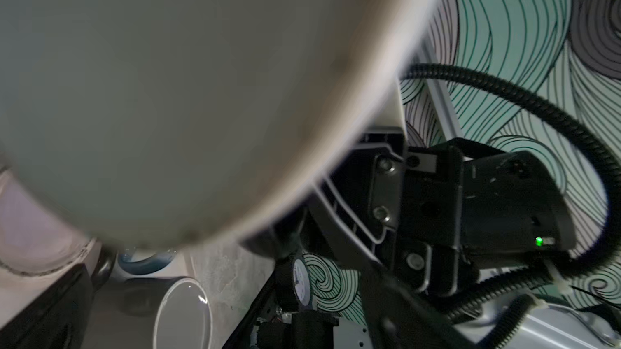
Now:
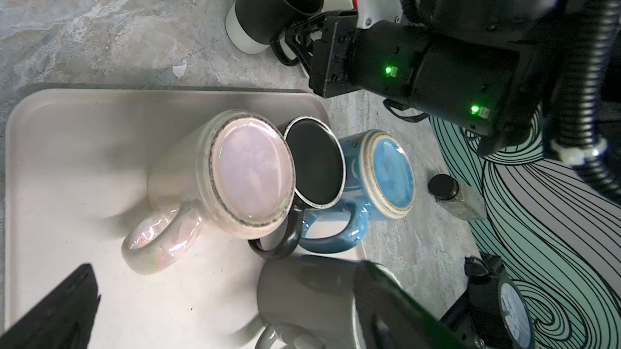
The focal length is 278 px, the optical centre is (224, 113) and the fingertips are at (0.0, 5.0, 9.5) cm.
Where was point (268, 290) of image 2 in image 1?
[95, 320]
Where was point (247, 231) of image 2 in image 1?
[30, 280]
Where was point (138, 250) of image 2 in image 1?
out of view
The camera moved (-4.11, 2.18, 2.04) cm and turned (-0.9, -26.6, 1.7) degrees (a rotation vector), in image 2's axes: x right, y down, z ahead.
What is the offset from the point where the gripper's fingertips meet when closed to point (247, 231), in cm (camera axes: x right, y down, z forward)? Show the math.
In image 1: (30, 280)
Lens distortion: small
Without the rotation = (30, 280) rotated by (0.9, 26.6, -1.7) degrees = (188, 250)
Shift in x = 188 − 247 = -59 px
Pixels from centre = 188 − 224 = -36 px
Depth = (focal length × move right − pixels from centre × move ahead) ÷ shift = (278 × (-4.11) − (-36) × 2.04) ÷ (-59) = (-1142.58 − (-73.44)) ÷ (-59) = -1069.14 ÷ (-59) = 18.1 cm
Right of the camera ≈ 1.5 cm
Down from the camera ≈ 7.2 cm
From the fingertips = (right, down, depth) − fingertips = (1.5, 7.2, 18.1) − (0.0, 5.0, 9.5) = (1.5, 2.2, 8.6) cm
Between the fingers? no
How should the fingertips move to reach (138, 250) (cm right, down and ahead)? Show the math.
In image 1: out of view, so can't triangulate
Estimated depth ≈ 18.4 cm
Right of the camera ≈ -5.7 cm
Down from the camera ≈ 8.5 cm
From the fingertips = (right, down, depth) − fingertips = (-5.7, 8.5, 18.4) − (0.0, 5.0, 9.5) = (-5.7, 3.5, 8.9) cm
Between the fingers? no
